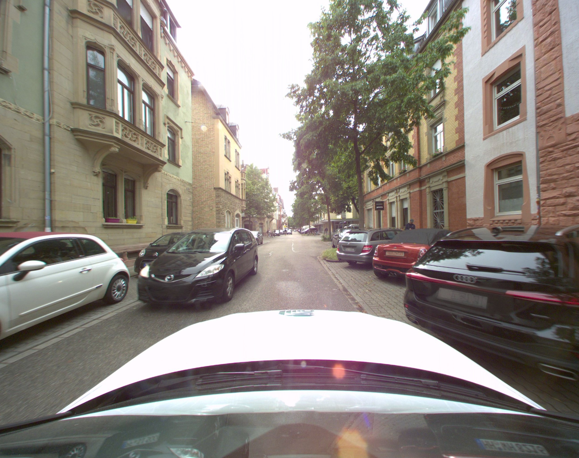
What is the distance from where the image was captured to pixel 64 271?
3.43m

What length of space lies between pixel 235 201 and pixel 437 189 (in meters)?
19.8

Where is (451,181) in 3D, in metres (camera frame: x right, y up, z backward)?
(8.05, 2.32, -11.07)

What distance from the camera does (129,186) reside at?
31.5ft

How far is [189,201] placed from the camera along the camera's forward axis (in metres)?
14.3

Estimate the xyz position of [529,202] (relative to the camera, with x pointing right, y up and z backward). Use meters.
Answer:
(8.04, 0.84, -7.37)

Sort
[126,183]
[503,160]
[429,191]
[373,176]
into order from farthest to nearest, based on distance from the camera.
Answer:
1. [373,176]
2. [429,191]
3. [126,183]
4. [503,160]

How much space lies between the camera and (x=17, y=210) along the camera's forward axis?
5445 mm

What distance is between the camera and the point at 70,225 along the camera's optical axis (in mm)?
6578

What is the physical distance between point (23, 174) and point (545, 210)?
48.8ft

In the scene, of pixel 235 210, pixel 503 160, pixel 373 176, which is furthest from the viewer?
pixel 235 210

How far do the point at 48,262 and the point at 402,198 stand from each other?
17.3 meters

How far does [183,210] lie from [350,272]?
11.1m

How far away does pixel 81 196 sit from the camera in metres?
6.90

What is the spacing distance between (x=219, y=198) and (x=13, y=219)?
1520 cm

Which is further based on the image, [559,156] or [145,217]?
[145,217]

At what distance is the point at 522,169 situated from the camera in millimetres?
7627

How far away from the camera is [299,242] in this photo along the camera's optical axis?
23287 mm

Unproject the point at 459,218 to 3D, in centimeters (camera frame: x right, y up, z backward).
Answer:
(808, 43, -1057)

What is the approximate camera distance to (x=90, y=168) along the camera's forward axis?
7.23m

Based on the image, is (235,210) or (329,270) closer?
(329,270)

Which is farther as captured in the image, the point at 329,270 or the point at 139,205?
the point at 139,205

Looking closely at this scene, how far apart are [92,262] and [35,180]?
4.19 meters
